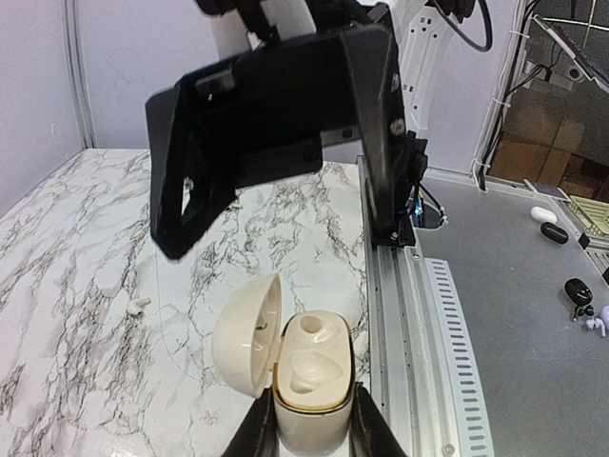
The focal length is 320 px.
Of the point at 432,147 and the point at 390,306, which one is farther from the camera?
the point at 432,147

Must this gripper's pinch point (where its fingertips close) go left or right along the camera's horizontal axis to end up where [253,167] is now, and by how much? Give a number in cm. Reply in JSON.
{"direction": "left", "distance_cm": 3.1}

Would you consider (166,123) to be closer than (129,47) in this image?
Yes

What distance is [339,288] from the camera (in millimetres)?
391

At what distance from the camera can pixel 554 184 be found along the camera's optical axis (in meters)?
2.345

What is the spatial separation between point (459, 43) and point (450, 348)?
22.65 inches

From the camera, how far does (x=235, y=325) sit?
3.06 inches

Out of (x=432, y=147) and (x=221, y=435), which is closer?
(x=221, y=435)

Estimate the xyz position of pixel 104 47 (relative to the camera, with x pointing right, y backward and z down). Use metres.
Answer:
(-0.505, -0.581, -0.459)

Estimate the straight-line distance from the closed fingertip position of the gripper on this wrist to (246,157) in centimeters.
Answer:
12.0

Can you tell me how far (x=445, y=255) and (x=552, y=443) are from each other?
1.015 feet

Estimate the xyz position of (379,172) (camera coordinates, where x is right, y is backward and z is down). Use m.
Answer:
(0.019, -0.086, -0.017)

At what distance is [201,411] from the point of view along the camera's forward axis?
0.254m

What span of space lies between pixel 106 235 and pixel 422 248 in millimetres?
490

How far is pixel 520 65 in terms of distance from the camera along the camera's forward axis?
1.679ft

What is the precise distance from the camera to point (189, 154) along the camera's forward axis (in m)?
0.138

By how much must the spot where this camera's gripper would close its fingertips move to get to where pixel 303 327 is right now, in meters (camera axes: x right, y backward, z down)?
(-0.003, -0.007, -0.024)

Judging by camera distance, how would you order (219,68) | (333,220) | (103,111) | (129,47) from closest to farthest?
1. (219,68)
2. (333,220)
3. (129,47)
4. (103,111)

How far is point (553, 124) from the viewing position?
6.688 ft

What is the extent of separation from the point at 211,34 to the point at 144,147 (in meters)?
0.344

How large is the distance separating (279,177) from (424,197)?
48.9 cm

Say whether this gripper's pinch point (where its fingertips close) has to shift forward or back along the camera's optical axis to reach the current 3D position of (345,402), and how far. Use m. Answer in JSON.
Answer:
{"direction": "back", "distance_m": 0.019}

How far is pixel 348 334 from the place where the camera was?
0.095 m

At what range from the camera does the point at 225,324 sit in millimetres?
78

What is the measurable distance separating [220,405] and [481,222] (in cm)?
52.7

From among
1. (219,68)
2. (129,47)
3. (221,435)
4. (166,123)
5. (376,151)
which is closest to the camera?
(376,151)

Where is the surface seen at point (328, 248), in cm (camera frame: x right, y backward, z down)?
(2.5, -44.7, 1.9)
